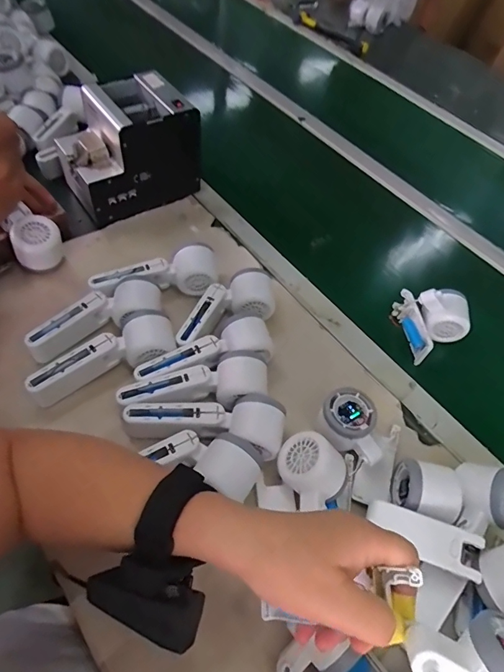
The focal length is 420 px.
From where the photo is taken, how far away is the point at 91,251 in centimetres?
61.8

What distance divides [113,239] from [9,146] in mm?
212

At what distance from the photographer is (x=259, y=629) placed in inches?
14.27

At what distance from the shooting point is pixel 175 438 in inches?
16.53

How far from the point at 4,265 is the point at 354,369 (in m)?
0.480

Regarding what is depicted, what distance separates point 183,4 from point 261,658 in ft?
4.820

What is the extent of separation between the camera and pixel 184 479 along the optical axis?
276mm

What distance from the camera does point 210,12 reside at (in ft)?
4.065

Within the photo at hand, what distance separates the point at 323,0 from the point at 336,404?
141.6cm

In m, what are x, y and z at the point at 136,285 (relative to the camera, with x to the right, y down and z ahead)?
(-0.139, -0.061, 0.507)

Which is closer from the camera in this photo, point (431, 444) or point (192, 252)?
point (431, 444)

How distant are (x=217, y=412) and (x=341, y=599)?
237 mm

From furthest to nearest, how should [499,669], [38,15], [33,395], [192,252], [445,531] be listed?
[38,15] > [192,252] > [33,395] > [445,531] > [499,669]

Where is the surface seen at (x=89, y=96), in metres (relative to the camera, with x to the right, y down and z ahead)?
(-0.217, -0.318, 0.557)

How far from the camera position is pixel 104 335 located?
18.65 inches

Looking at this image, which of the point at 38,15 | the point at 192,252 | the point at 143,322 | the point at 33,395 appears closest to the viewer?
the point at 33,395

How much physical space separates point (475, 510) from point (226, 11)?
1.473 metres

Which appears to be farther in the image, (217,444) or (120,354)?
(120,354)

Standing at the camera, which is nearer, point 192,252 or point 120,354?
point 120,354

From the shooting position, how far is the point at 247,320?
1.653ft

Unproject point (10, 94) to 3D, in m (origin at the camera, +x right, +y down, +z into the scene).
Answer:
(-0.377, -0.376, 0.654)

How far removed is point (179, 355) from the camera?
481 mm

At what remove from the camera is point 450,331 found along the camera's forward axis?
563 mm
